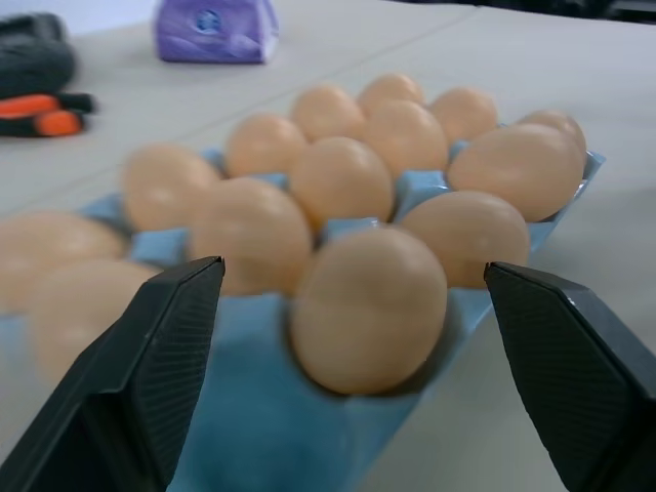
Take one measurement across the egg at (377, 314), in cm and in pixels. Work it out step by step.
Actual size ~ 4.0 cm
Edges: (302, 284), (438, 339)
Size in pixels = sqrt((438 - 302)**2 + (339 - 284)**2) = 147 px
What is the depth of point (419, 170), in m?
0.180
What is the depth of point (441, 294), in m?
0.106
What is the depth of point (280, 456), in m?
0.095
